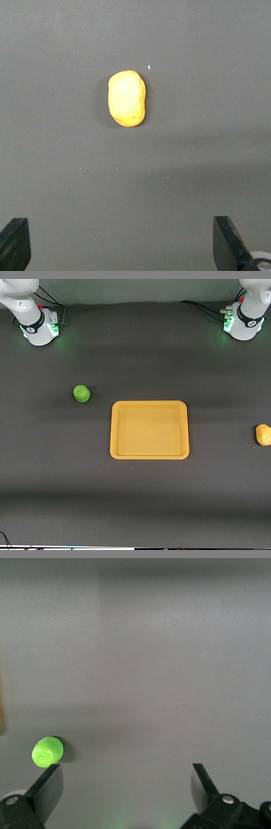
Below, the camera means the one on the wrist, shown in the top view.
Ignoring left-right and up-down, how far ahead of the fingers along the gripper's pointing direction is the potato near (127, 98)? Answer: Roughly 34 centimetres
